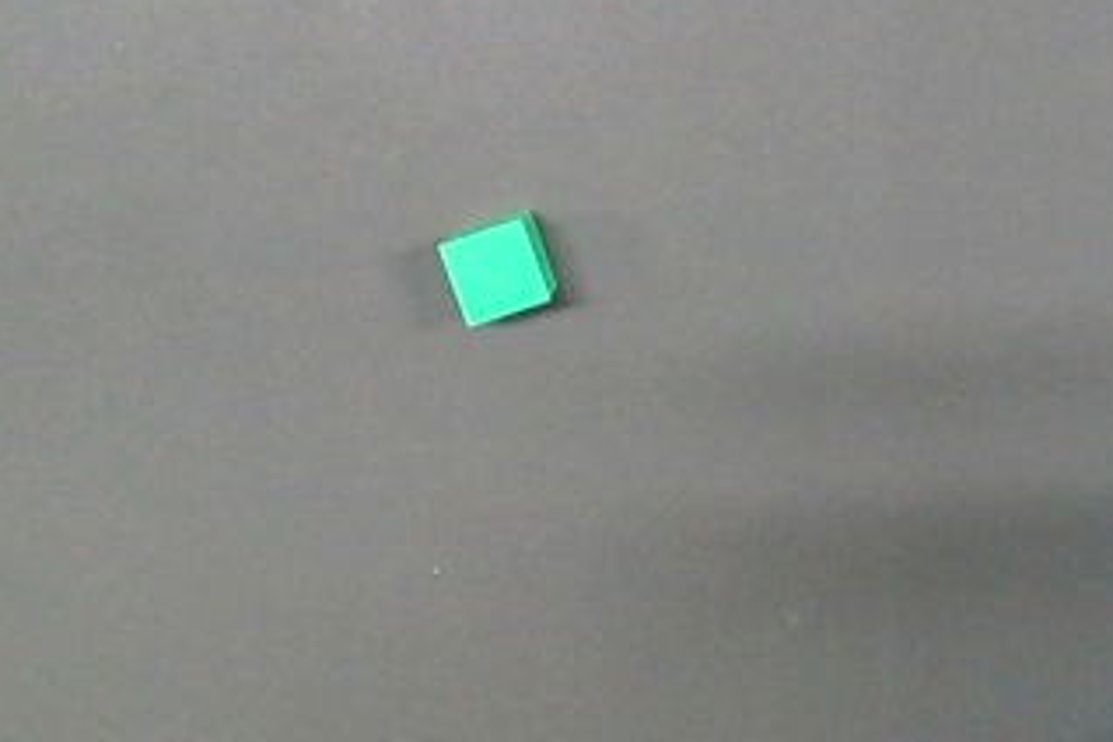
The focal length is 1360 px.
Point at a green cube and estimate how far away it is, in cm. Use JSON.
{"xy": [498, 267], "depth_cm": 55.4}
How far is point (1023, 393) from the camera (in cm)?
58.0
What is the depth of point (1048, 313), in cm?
57.4
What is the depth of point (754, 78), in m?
0.556
